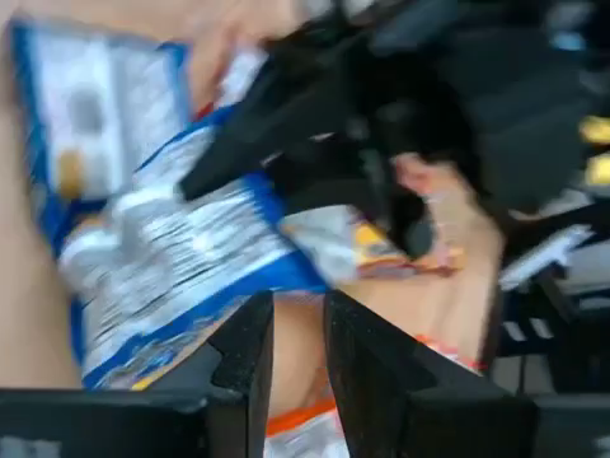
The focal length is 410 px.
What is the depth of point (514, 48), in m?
0.15
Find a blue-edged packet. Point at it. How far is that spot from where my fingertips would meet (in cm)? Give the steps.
Where the fingertips would meet: at (295, 305), depth ≈ 11.0 cm
Blue-edged packet: at (162, 266), depth ≈ 17.1 cm
Ahead = object depth - fingertip depth = 17.1 - 11.0 = 6.1 cm
Right of the fingertips ≈ -5.0 cm
Down from the fingertips ≈ -0.5 cm
Distance = √(ahead² + right² + down²) = √(6.1² + (-5.0)² + (-0.5)²) = 7.9 cm
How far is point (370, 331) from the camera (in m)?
0.08
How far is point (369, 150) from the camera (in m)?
0.19
